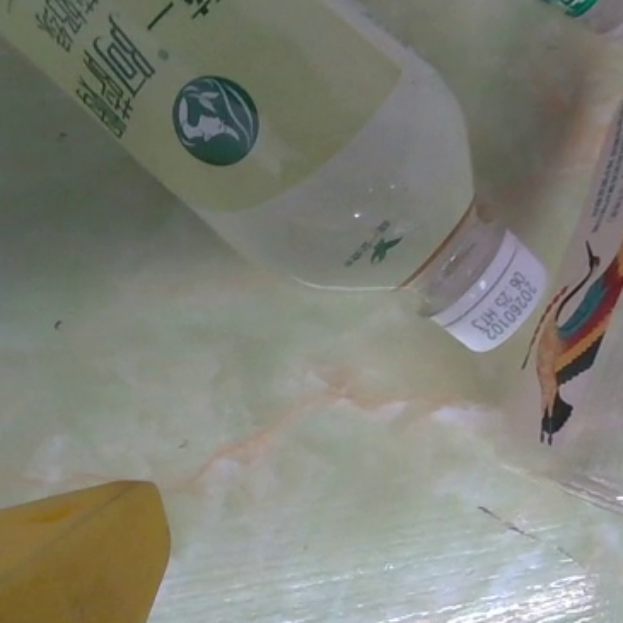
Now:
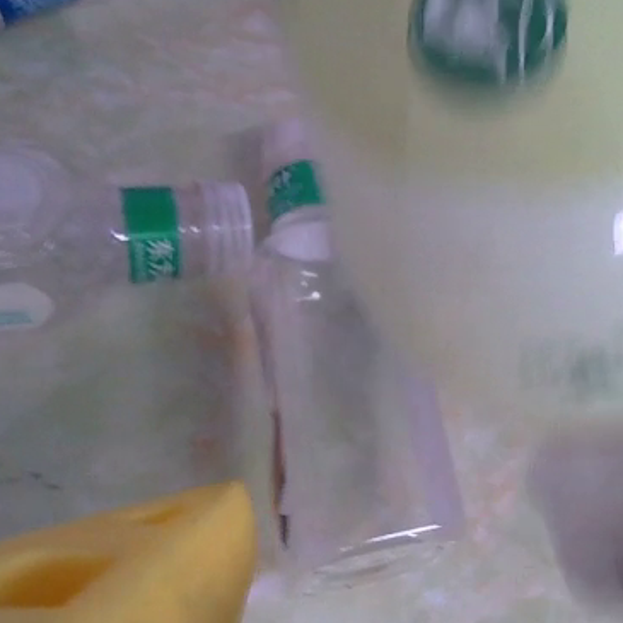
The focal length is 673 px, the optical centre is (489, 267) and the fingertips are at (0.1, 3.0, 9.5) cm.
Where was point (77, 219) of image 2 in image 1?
out of view
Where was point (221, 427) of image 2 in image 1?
[513, 214]
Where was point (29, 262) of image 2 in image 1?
out of view
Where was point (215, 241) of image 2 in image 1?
out of view
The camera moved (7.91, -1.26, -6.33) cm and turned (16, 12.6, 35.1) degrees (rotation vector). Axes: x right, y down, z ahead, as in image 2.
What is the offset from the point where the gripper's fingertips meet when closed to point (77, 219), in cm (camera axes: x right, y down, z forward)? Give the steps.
In image 1: out of view, so can't triangulate
Depth by eye ≈ 24.5 cm
Right of the camera ≈ -15.2 cm
Down from the camera ≈ -1.8 cm
Offset = (right, down, depth) − fingertips = (-15.2, -1.8, 24.5) − (0.1, 3.0, 9.5) = (-15.3, -4.8, 15.0) cm
Between the fingers? no
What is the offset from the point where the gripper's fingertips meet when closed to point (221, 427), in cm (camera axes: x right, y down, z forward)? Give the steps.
In image 1: (513, 214)
Lens distortion: small
Without the rotation = (513, 214) rotated by (-16, -12.6, -35.1) degrees = (393, 435)
Shift in x = 393 − 221 = 172 px
Pixels from centre = 393 − 489 = -96 px
Depth = (focal length × move right − pixels from centre × move ahead) ÷ shift = (673 × 7.91 − (-96) × (-6.33)) ÷ 172 = (5323.43 − 607.68) ÷ 172 = 4715.75 ÷ 172 = 27.4 cm
Right of the camera = (x − centre x) × depth ÷ focal length = (221 − 489) × 27.4 ÷ 673 = -10.9 cm
Down from the camera = (y − centre y) × depth ÷ focal length = (427 − 267) × 27.4 ÷ 673 = 6.5 cm
Offset = (right, down, depth) − fingertips = (-10.9, 6.5, 27.4) − (0.1, 3.0, 9.5) = (-11.0, 3.5, 17.9) cm
Between the fingers? no
